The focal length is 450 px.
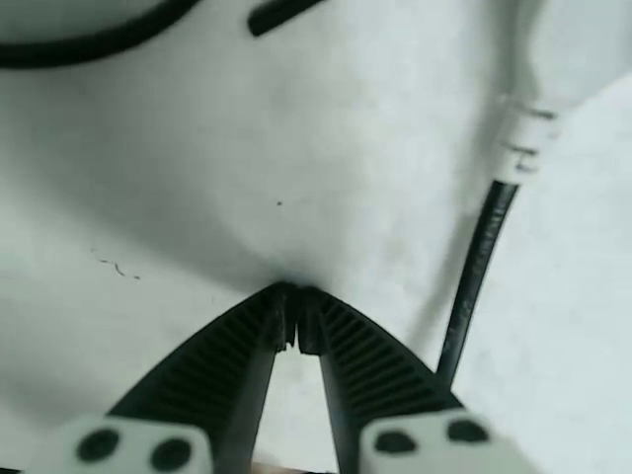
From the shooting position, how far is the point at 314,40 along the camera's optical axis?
11.8cm

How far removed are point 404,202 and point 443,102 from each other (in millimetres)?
34

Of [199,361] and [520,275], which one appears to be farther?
[520,275]

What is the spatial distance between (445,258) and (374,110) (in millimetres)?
60

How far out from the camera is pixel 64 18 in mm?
119

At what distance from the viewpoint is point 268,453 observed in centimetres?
21.9

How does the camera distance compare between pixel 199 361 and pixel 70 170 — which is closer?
pixel 199 361

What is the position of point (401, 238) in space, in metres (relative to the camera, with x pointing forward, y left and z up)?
(0.154, -0.031, -0.003)

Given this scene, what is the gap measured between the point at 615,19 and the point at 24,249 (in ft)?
0.64

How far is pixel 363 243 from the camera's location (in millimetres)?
156

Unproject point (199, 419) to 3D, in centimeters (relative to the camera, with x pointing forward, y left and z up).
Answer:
(8.5, 2.1, -3.5)

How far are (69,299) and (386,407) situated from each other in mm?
142

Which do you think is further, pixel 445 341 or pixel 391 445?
pixel 445 341

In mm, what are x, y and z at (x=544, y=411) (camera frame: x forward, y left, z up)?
(205, -107, -82)

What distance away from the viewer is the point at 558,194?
13.7 cm

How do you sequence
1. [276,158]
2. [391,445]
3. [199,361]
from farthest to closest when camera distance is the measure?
[276,158]
[199,361]
[391,445]

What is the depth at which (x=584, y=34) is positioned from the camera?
0.340 feet

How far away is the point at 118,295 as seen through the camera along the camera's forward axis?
0.578 ft

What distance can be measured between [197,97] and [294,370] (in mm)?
111

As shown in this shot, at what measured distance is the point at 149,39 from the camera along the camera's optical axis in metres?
0.12

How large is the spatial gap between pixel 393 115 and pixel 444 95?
0.01 meters

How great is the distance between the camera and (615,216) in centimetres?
14.0

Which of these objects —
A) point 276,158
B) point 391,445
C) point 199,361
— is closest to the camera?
point 391,445
